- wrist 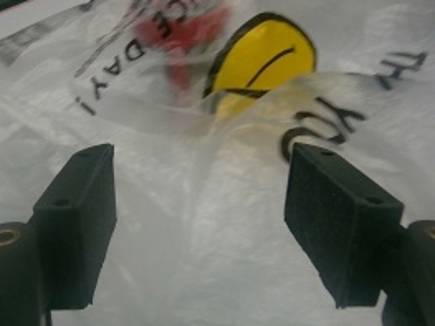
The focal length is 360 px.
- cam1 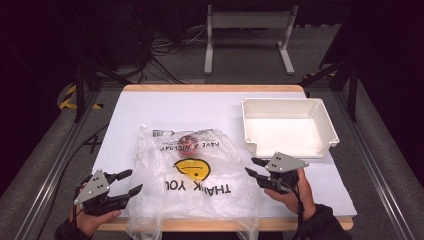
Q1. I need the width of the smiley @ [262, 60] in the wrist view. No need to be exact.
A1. 43 millimeters

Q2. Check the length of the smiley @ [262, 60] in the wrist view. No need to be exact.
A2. 75 millimeters

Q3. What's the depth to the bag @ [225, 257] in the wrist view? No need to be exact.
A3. 184 millimeters

